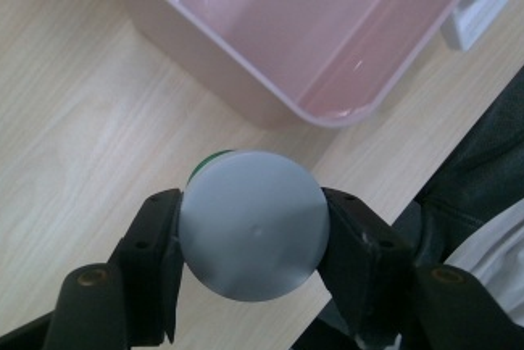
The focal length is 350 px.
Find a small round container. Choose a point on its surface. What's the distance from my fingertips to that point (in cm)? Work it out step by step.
Where the fingertips would meet: at (246, 217), depth ~ 11.4 cm
Small round container: at (253, 225), depth ~ 9.0 cm
Forward = object depth - fingertip depth = 9.0 - 11.4 = -2.4 cm
Right of the fingertips ~ 0.0 cm
Down from the fingertips ~ 0.1 cm
Total distance = sqrt(forward**2 + right**2 + down**2) = sqrt((-2.4)**2 + 0.0**2 + 0.1**2) = 2.4 cm
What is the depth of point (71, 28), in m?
0.253
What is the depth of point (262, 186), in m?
0.091
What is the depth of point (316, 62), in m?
0.271
